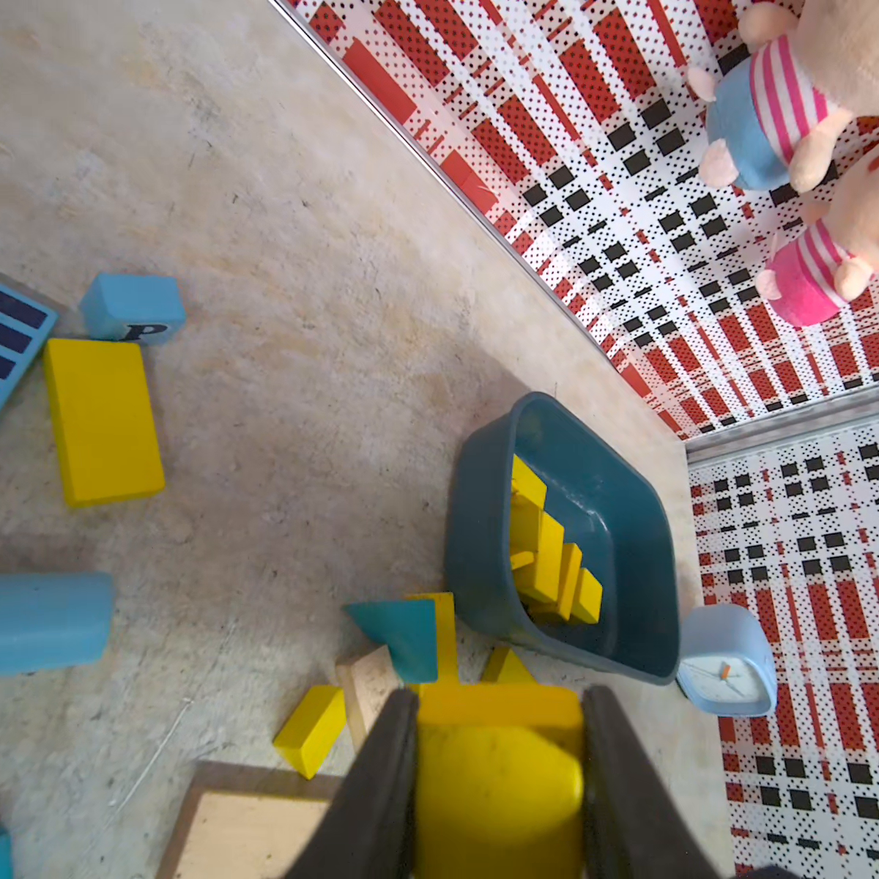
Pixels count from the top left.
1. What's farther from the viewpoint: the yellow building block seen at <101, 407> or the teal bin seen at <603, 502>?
The teal bin.
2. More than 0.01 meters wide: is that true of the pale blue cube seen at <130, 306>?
Yes.
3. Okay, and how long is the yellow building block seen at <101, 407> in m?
0.062 meters.
